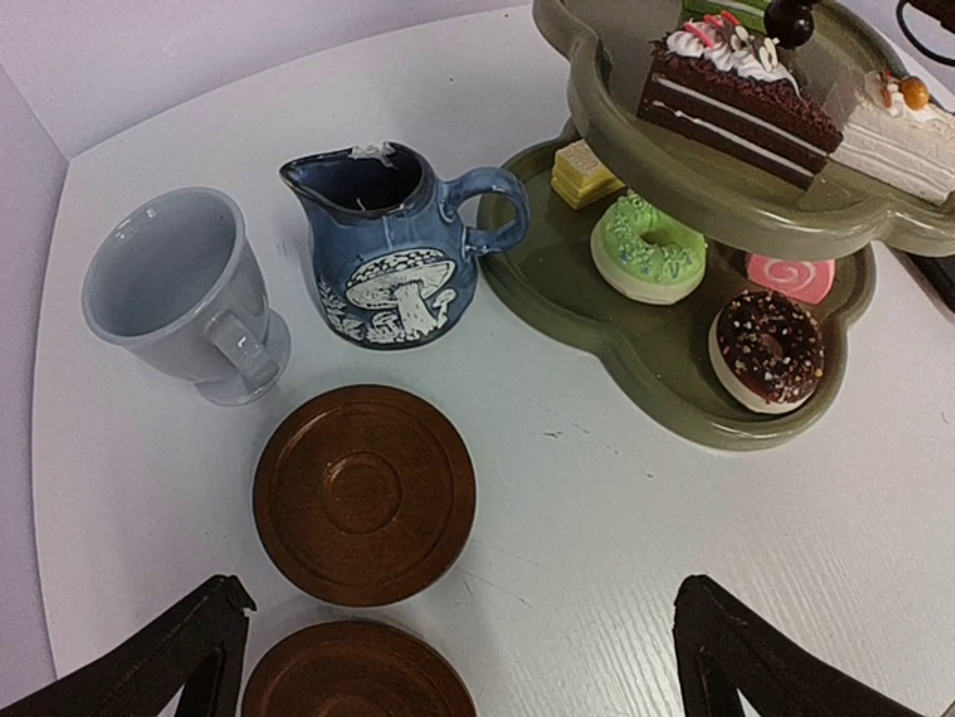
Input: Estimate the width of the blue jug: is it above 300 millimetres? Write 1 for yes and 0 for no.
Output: 0
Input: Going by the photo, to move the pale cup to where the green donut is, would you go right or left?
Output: right
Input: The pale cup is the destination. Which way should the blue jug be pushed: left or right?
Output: left
